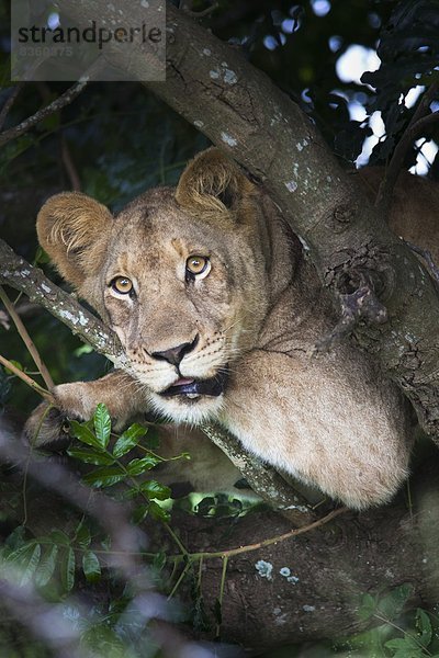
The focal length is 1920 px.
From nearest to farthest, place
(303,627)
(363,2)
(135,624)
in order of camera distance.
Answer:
(135,624) → (303,627) → (363,2)

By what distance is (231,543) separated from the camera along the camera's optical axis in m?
9.82

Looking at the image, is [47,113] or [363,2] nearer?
[47,113]

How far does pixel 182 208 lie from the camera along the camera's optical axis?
9414 millimetres

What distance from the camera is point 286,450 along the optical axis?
9250 millimetres

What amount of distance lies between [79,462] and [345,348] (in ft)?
4.66

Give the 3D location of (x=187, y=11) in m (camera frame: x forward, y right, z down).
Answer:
(7.36, -0.12, -1.22)

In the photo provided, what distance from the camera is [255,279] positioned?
31.1 ft

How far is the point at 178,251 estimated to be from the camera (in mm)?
8961

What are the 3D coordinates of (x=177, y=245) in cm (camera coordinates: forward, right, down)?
(899, -20, -39)

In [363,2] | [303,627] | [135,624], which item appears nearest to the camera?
[135,624]

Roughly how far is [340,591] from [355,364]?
1.14 meters

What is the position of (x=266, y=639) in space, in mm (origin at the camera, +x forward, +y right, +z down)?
(9687, 235, 1567)

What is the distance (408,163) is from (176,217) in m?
1.39

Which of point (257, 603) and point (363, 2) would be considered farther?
point (363, 2)

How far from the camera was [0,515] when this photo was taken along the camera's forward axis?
8.96m

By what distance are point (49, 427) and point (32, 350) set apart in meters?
0.66

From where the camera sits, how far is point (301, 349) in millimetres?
9539

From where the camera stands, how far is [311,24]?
502 inches

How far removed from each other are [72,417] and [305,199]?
255 centimetres

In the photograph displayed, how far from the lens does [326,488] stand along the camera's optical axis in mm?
9273

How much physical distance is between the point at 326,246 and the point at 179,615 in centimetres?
231
